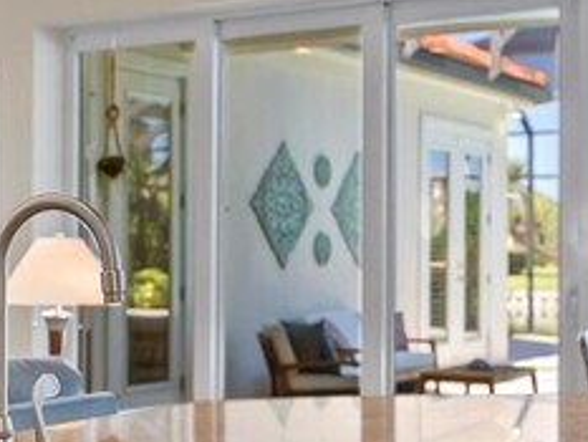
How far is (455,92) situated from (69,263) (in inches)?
74.8

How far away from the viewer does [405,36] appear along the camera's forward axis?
218 inches

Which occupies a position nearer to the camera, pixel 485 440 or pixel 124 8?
pixel 485 440

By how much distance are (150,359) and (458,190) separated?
1.75 metres

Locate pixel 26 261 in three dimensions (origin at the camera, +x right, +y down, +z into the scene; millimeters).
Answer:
(-1005, 153, 4560)

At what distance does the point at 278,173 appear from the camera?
232 inches

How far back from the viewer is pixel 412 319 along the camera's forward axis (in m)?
5.57

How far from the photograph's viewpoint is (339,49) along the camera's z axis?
223 inches

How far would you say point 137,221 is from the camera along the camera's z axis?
6103 millimetres

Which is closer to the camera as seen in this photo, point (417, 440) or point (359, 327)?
point (417, 440)

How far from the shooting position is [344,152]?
5640 mm

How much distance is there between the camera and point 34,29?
607 centimetres

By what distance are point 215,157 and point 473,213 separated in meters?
1.25

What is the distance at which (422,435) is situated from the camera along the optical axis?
2355 millimetres

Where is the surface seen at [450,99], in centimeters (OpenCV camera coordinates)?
(66, -52, 547)

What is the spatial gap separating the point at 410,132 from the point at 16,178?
2006 mm

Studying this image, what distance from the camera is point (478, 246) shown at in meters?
5.43

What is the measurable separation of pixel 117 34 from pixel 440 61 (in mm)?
1643

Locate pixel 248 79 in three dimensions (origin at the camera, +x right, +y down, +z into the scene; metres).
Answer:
(-0.22, -0.68, 5.94)

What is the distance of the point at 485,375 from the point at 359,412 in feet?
9.72

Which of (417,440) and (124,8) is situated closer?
(417,440)
